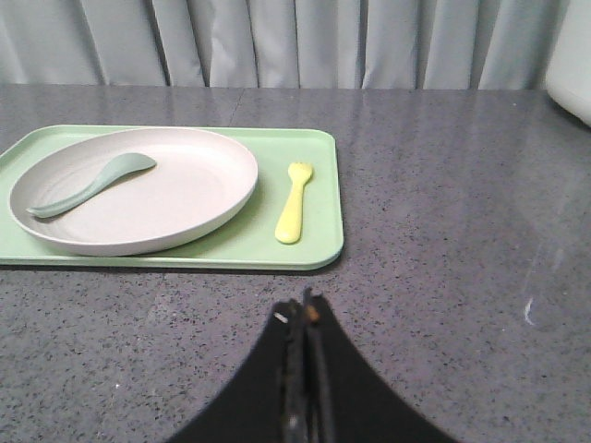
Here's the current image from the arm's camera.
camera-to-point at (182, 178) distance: 48.5 centimetres
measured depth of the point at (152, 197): 45.3 centimetres
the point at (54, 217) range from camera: 42.2 centimetres
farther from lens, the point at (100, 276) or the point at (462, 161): The point at (462, 161)
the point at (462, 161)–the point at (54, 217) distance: 43.2 centimetres
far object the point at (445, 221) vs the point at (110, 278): The point at (445, 221)
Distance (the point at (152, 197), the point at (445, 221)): 28.3 centimetres
